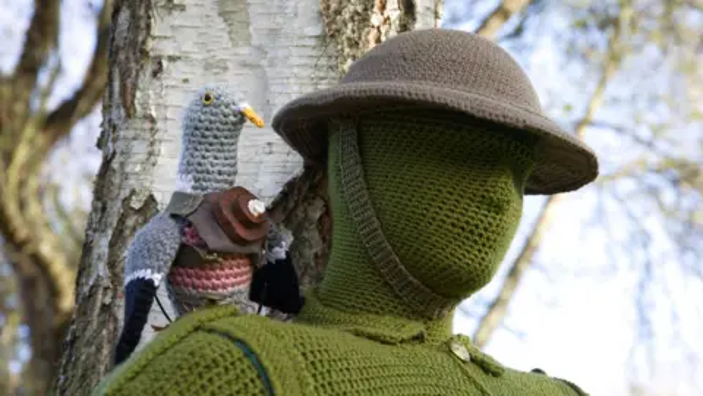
### The knitted strap at x=377, y=233 or the spot at x=116, y=229: which one is nearer the camera? Format: JSON
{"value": "knitted strap at x=377, y=233"}

### Depth of the brown knitted helmet at x=443, y=88 from the viewer? [cm] Format: JSON
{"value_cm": 122}

### At what distance from the camera does the spot at x=239, y=323 appear? [cm] Format: JSON
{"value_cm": 113}

### How much distance separates the camera from the spot at x=363, y=206? [cm] Format: JSON
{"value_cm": 126}

### Does the spot at x=385, y=288 lie beyond 300 cm of the camera? Format: JSON
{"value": false}

### What is the true 3D distance from the brown knitted helmet at x=443, y=88 to the knitted strap at x=377, y=233? [cm] Format: JSON
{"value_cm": 15}

